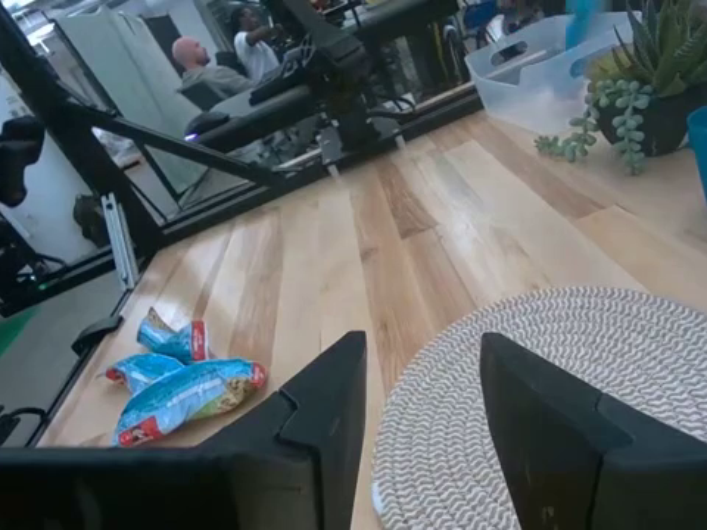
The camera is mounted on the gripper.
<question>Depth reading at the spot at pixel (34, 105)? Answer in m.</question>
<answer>0.65 metres.</answer>
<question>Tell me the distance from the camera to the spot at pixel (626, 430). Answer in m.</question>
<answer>0.06 metres.</answer>
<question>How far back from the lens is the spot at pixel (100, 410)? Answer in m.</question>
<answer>0.43 metres.</answer>
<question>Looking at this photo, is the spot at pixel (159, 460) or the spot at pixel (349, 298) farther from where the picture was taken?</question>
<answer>The spot at pixel (349, 298).</answer>
